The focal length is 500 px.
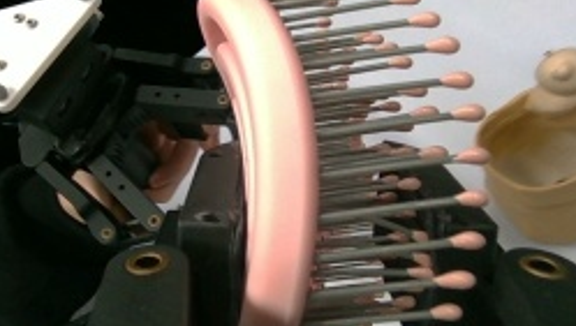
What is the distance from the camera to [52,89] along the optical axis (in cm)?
22.2

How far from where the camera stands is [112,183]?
0.229 m

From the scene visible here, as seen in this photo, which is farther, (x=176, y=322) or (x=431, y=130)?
(x=431, y=130)

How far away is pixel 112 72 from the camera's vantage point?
0.253 metres

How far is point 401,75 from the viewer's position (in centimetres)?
45.3

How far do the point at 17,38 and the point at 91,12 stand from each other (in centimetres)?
3.1

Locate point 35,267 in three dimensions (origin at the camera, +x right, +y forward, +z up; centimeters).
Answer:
(-16.6, 32.5, -6.9)

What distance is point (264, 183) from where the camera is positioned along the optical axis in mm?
63

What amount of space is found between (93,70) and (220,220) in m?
0.197

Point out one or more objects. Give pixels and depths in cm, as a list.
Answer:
- pot (565, 163): 33.0 cm

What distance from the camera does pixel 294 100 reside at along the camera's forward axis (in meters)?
0.064

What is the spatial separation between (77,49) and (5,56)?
0.134 ft

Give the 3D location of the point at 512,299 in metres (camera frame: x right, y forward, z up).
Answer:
(0.029, 0.068, -0.018)

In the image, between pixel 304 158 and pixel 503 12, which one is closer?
pixel 304 158

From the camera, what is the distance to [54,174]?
233 mm

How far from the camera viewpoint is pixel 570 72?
26.9 centimetres

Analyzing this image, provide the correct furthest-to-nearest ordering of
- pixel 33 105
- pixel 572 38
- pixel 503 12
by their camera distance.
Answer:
pixel 503 12
pixel 572 38
pixel 33 105
